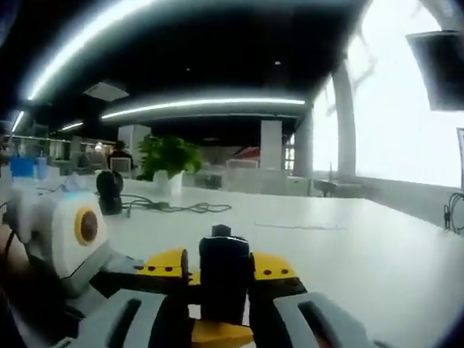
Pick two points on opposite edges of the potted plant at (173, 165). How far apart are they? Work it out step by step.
Real span ≈ 31.3 cm
Edges: (141, 165), (201, 165)
Apparent span = 201 - 141 = 60 px
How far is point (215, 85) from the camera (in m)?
3.380
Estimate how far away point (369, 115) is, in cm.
124.8
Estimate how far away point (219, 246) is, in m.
0.090
